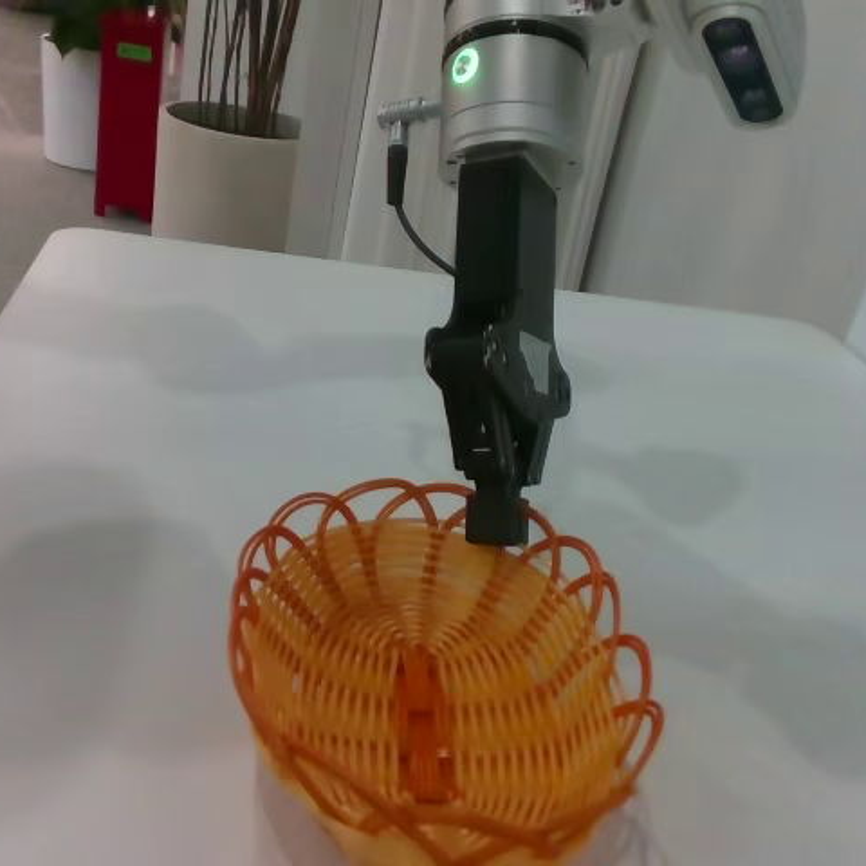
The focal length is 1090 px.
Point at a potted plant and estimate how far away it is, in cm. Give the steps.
Position in the image: (228, 148)
Endpoints: (161, 116), (298, 126)
Size in pixels = √((298 − 161)² + (126 − 116)²) = 137 px
Actual size ≈ 27.9 cm
Depth = focal length × actual size ÷ size in pixels = 1090 × 27.9 ÷ 137 = 222.0 cm
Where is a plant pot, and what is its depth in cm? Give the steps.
Position in the image: (224, 184)
Endpoints: (158, 167), (291, 185)
Size in pixels = √((291 − 158)² + (185 − 167)²) = 134 px
Actual size ≈ 27.6 cm
Depth = focal length × actual size ÷ size in pixels = 1090 × 27.6 ÷ 134 = 224.5 cm
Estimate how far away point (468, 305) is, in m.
0.41
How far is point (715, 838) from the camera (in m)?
0.35
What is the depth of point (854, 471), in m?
0.62
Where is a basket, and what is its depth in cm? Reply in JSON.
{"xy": [433, 695], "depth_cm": 37.4}
